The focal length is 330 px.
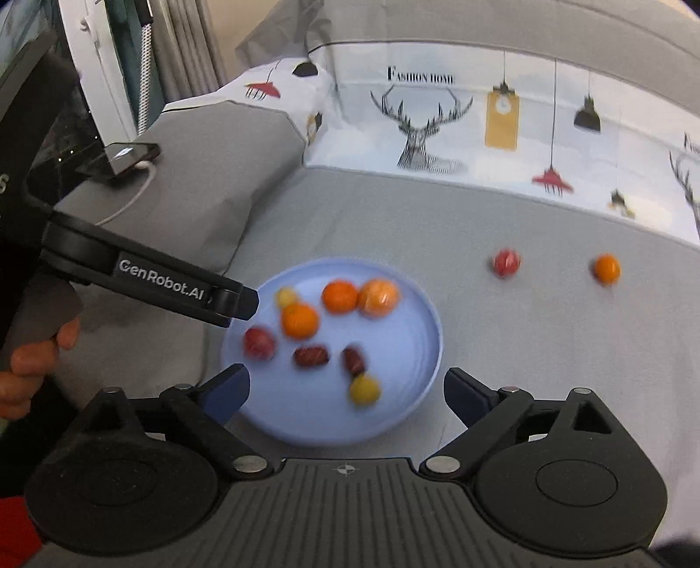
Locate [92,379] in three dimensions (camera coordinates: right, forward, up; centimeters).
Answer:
(-22.1, 21.1, -7.5)

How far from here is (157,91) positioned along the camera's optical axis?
25.44 inches

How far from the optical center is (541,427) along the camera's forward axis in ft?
0.257

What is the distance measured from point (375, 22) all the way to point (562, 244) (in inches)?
20.05

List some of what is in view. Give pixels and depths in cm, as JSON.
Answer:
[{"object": "phone", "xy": [120, 160], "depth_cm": 30.0}, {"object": "red fruit", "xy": [506, 262], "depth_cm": 33.8}, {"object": "small orange", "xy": [607, 268], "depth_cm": 30.5}, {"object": "blue plate", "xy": [407, 393], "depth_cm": 25.9}]

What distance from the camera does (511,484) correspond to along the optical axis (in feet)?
0.157

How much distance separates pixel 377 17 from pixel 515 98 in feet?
0.972

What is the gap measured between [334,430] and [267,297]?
15.7 cm

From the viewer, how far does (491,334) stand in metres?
0.299

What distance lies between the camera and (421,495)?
49mm

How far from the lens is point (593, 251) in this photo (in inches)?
13.79

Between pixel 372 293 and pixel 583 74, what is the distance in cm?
55.8

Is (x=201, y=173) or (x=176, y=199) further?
(x=201, y=173)

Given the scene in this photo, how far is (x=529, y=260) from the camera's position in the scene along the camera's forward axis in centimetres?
35.7

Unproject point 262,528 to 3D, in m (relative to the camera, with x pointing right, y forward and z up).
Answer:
(-0.013, 0.040, -0.037)

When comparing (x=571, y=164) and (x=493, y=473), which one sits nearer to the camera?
(x=493, y=473)

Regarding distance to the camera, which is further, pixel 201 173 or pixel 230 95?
pixel 230 95

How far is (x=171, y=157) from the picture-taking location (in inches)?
13.03
